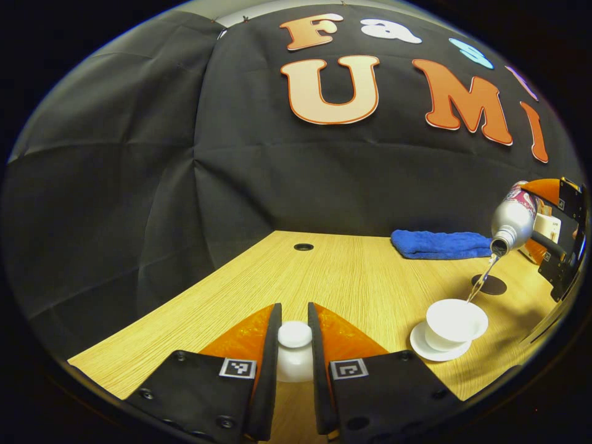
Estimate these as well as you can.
- Farther one, the spot at pixel 169,176 or the spot at pixel 402,312? Use a full sentence.
- Given the spot at pixel 169,176 and the spot at pixel 402,312, the farther one from the lens is the spot at pixel 169,176.
- Where in the image can you see the folded blue cloth?
- 438,244
